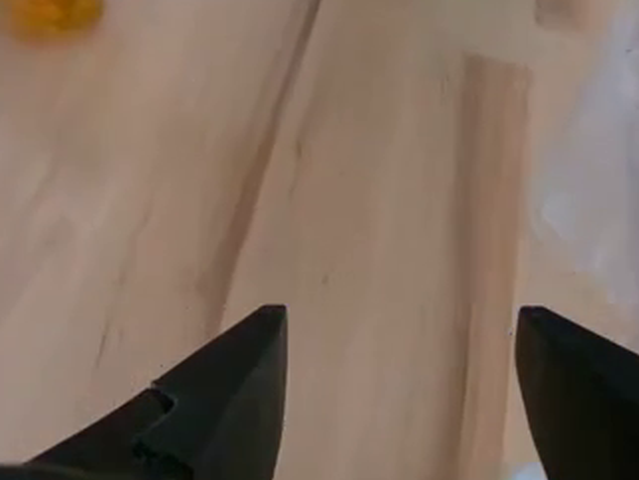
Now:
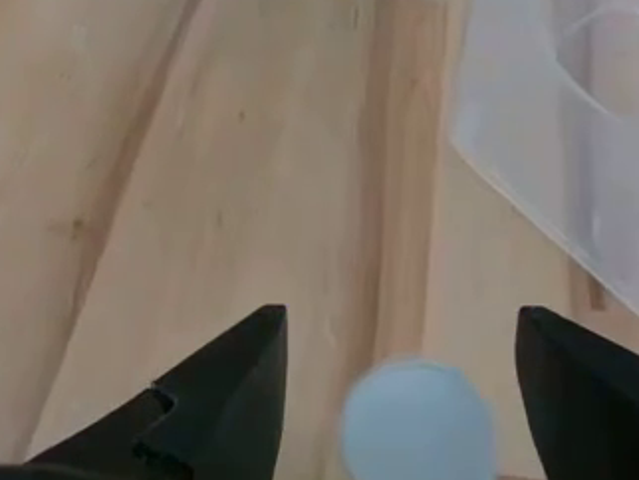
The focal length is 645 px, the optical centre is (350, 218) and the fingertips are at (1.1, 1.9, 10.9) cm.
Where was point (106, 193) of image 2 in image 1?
[225, 250]
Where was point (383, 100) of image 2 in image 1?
[474, 169]
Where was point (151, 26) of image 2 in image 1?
[260, 78]
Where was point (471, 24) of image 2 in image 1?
[553, 96]
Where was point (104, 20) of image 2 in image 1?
[216, 69]
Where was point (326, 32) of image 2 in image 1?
[421, 93]
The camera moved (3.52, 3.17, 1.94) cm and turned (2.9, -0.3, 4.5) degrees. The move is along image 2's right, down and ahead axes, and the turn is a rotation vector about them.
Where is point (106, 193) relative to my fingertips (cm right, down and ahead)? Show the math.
Same point in image 1: (225, 250)
Lens distortion: small
Corrected for the turn = (225, 250) rotated by (-2.9, 0.3, -4.5) degrees = (232, 292)
Parallax in x = 232 - 106 = 126 px
Pixels from centre = 232 - 350 = -118 px
Depth = (focal length * move right - pixels from centre * move ahead) / parallax = (645 * 3.52 - (-118) * 1.94) / 126 = (2270.4 - (-228.92)) / 126 = 2499.32 / 126 = 19.8 cm
Right of the camera = (x - centre x) * depth / focal length = (106 - 350) * 19.8 / 645 = -7.5 cm
Down from the camera = (y - centre y) * depth / focal length = (193 - 218) * 19.8 / 645 = -0.8 cm
Offset = (right, down, depth) - fingertips = (-7.5, -0.8, 19.8) - (1.1, 1.9, 10.9) = (-8.6, -2.7, 8.9) cm
Between the fingers? no
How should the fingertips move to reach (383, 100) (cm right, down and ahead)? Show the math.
Same point in image 1: (474, 169)
Lens distortion: small
Corrected for the turn = (474, 169) rotated by (-2.9, 0.3, -4.5) degrees = (474, 192)
Parallax in y = 192 - 100 = 92 px
Pixels from centre = 192 - 218 = -26 px
Depth = (focal length * move down - pixels from centre * move ahead) / parallax = (645 * 3.17 - (-26) * 1.94) / 92 = (2044.65 - (-50.44)) / 92 = 2095.09 / 92 = 22.8 cm
Right of the camera = (x - centre x) * depth / focal length = (383 - 350) * 22.8 / 645 = 1.2 cm
Down from the camera = (y - centre y) * depth / focal length = (100 - 218) * 22.8 / 645 = -4.2 cm
Offset = (right, down, depth) - fingertips = (1.2, -4.2, 22.8) - (1.1, 1.9, 10.9) = (0.1, -6.1, 11.9) cm
Between the fingers? no
